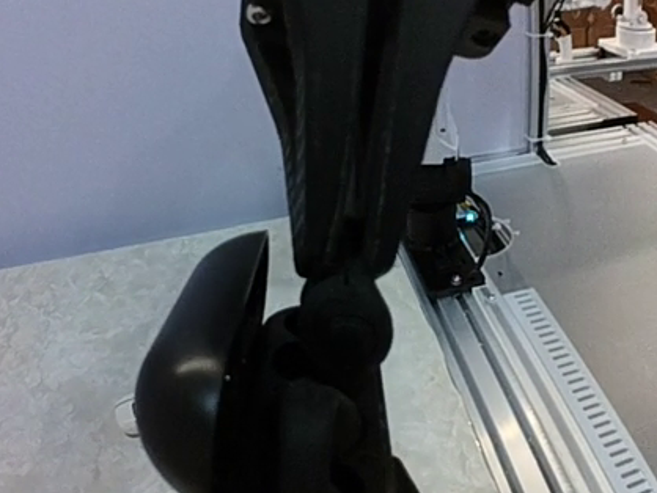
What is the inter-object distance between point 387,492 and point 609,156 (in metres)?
0.877

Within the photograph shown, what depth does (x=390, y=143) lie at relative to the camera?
8.4 centimetres

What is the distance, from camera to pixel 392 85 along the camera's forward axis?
0.268ft

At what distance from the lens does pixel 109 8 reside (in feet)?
2.099

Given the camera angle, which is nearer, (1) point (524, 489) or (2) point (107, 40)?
(1) point (524, 489)

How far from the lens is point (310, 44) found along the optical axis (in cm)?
7.8

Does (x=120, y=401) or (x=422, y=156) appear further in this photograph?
(x=120, y=401)

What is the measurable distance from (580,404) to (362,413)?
42.9 cm

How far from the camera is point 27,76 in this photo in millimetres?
669

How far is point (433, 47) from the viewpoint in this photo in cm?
8.1

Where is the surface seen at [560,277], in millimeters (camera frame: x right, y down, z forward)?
(268, 38, 579)

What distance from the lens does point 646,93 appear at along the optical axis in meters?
3.085

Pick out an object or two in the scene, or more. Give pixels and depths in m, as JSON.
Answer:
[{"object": "black charging case", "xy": [311, 467], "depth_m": 0.067}, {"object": "black earbud", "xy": [348, 310], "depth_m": 0.087}]

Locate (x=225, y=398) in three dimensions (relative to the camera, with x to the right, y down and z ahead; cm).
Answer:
(-1.3, 1.9, 6.5)

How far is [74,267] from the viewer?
73.8cm

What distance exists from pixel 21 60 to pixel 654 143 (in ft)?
3.424

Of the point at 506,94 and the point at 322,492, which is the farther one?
the point at 506,94

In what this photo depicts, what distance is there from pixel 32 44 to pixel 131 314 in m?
0.414
